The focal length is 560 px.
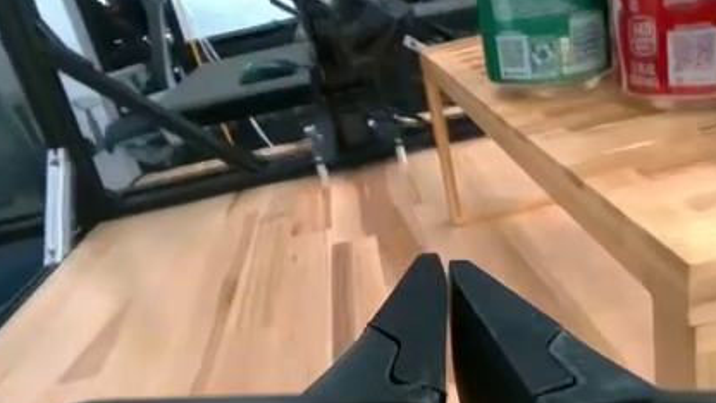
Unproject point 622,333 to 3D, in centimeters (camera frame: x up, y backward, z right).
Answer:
(-8.4, -34.7, 17.0)

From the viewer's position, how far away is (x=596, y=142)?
0.642ft

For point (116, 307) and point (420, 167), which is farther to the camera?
point (420, 167)

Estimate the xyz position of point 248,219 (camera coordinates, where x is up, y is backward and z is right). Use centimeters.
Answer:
(-2.0, -66.7, -12.6)

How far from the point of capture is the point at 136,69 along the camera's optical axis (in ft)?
11.435

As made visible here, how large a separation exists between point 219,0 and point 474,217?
313.0 centimetres

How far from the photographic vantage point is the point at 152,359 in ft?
1.466

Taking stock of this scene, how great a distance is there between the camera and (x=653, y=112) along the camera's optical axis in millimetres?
208

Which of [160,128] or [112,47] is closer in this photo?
[160,128]

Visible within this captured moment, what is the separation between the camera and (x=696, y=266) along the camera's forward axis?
4.63 inches

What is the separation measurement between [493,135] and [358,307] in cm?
22.0

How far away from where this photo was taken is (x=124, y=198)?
793 mm

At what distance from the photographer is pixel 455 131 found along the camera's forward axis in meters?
0.767

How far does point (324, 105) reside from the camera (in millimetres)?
743

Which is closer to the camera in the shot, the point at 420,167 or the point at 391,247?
the point at 391,247

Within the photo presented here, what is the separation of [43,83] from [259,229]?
1.076ft

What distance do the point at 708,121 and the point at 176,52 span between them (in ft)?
11.052

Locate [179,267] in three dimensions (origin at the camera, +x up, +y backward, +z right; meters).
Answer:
(-0.067, -0.590, -0.180)

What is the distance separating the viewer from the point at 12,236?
785 mm

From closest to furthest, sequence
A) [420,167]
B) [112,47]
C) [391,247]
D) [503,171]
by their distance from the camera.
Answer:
[391,247] < [503,171] < [420,167] < [112,47]

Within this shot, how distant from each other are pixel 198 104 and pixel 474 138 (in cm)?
62.3

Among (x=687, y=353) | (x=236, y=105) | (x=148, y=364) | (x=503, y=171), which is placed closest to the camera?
(x=687, y=353)

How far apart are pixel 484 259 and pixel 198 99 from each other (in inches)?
33.82
